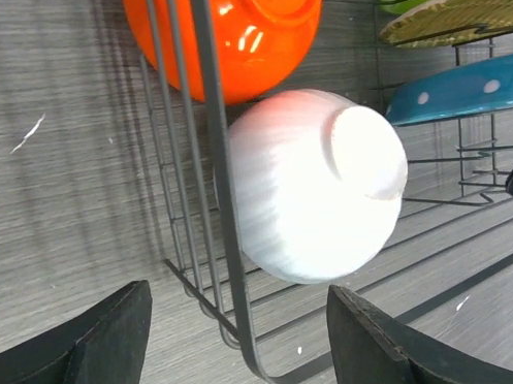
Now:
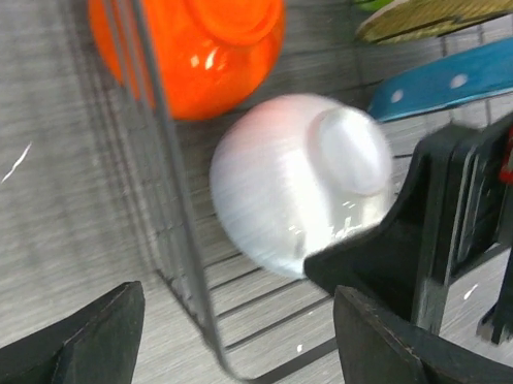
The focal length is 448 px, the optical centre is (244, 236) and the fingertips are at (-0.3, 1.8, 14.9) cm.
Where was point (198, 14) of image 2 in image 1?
out of view
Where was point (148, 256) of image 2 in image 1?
[157, 244]
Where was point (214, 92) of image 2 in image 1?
[241, 76]
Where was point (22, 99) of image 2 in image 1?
[39, 66]
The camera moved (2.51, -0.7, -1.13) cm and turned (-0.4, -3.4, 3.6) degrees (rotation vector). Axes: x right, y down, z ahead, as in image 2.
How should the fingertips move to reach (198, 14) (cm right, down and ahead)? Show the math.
Match in image 1: out of view, so can't triangulate
Depth by eye ≈ 21.0 cm
Right of the camera = (x - centre x) × depth / focal length = (198 - 244) × 21.0 / 448 = -2.2 cm
Down from the camera = (y - centre y) × depth / focal length = (14 - 236) × 21.0 / 448 = -10.4 cm
From the fingertips = (right, down, depth) - fingertips = (-2.2, -10.4, 21.0) - (-0.3, 1.8, 14.9) = (-1.9, -12.2, 6.1) cm
Between the fingers? no
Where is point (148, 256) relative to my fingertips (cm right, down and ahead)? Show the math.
Match in image 1: (157, 244)
Lens distortion: small
Without the rotation = (157, 244) rotated by (0.4, 3.4, -3.6) degrees = (185, 245)
Disparity in x = 185 - 148 = 37 px
Pixels from centre = 185 - 244 = -59 px
Depth = (focal length × move right - pixels from centre × move ahead) / disparity = (448 × 2.51 - (-59) × (-1.13)) / 37 = (1124.48 - 66.67) / 37 = 1057.81 / 37 = 28.6 cm
Right of the camera = (x - centre x) × depth / focal length = (148 - 244) × 28.6 / 448 = -6.1 cm
Down from the camera = (y - centre y) × depth / focal length = (256 - 236) × 28.6 / 448 = 1.3 cm
From the fingertips = (right, down, depth) - fingertips = (-6.1, 1.3, 28.6) - (-0.3, 1.8, 14.9) = (-5.8, -0.5, 13.7) cm
Between the fingers? no
